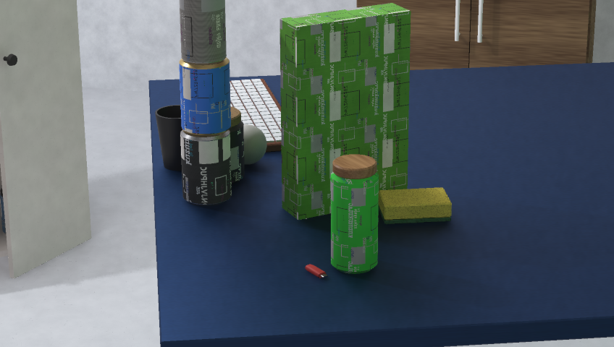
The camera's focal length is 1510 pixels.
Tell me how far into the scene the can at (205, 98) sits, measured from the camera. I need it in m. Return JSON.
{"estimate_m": 2.21}

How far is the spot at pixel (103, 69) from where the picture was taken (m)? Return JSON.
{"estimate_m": 5.03}

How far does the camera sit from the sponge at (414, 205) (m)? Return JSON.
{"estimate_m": 2.19}

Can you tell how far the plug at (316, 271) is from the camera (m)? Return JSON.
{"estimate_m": 2.03}

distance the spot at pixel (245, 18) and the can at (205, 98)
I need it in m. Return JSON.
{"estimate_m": 2.66}

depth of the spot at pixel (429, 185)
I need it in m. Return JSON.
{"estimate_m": 2.34}

